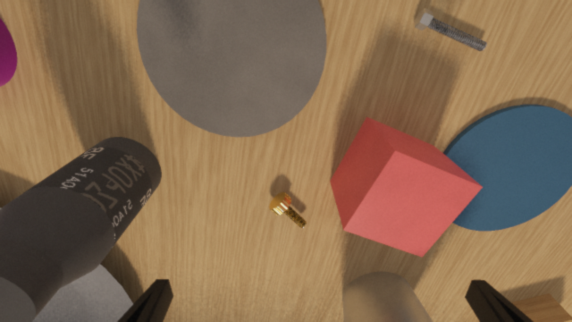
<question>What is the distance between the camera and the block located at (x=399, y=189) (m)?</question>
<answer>0.130m</answer>
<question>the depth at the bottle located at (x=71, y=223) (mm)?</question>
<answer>111mm</answer>
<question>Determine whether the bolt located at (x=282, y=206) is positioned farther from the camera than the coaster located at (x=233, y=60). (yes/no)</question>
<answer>Yes</answer>
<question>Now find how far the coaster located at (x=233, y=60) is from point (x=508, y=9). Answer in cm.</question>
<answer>13.8cm</answer>
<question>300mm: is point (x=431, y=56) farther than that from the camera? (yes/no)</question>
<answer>No</answer>
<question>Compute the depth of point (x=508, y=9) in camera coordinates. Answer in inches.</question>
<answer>5.5in</answer>
